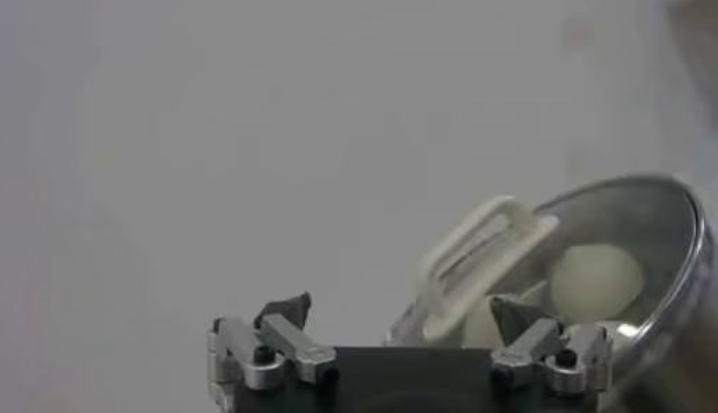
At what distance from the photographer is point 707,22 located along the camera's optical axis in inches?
31.43

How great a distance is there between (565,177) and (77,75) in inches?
29.69

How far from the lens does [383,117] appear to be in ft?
2.33

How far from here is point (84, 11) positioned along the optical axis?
0.64 meters

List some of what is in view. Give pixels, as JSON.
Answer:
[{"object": "baozi", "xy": [596, 281]}, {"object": "lid handle", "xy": [487, 262]}]

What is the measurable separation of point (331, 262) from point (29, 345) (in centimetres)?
40.3

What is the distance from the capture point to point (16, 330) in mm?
613

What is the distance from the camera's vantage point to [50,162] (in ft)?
2.05

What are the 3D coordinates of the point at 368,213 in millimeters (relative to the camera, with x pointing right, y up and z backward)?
(15, -10, -704)

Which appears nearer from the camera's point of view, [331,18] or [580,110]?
[331,18]

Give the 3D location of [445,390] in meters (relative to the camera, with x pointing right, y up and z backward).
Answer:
(0.028, -0.059, -0.147)

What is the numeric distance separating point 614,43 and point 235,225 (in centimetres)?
71.3

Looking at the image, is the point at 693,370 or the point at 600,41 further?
the point at 600,41

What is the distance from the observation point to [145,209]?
25.41 inches

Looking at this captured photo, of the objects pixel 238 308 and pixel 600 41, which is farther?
pixel 600 41

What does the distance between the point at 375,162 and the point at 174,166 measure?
288mm

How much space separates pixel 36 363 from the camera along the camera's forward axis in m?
0.62

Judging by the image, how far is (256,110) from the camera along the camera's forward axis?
67.7 cm
